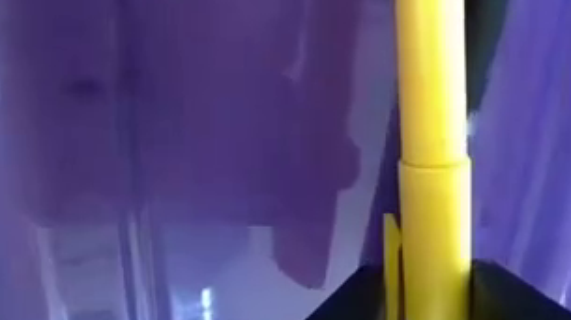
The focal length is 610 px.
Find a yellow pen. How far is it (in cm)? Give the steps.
Location: (429, 120)
Edges: (399, 162), (468, 162)
Apparent span = 468 - 399 = 69 px
Actual span ~ 1.1 cm
Depth = focal length * actual span / apparent span = 610 * 1.1 / 69 = 9.7 cm
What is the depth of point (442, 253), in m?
0.09
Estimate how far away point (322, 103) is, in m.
0.11
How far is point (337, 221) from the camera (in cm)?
12.9
